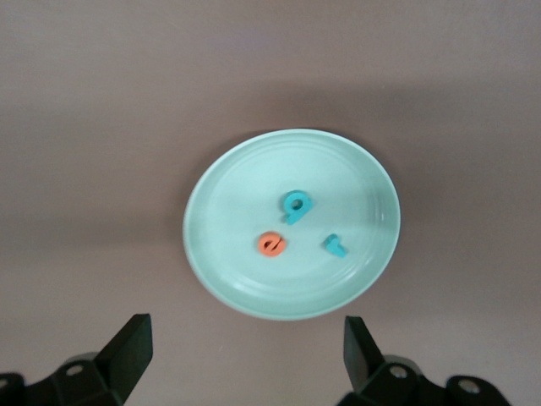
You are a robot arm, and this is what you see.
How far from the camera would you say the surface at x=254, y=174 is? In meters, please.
Approx. 0.29 meters.
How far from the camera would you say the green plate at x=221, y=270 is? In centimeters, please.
Approx. 33 centimeters.
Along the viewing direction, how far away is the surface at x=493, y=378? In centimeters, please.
Approx. 43 centimeters.
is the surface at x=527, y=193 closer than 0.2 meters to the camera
No.
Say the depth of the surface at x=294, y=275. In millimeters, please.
Approx. 344 millimeters.
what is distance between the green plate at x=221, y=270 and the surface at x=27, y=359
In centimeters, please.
Approx. 27 centimeters.
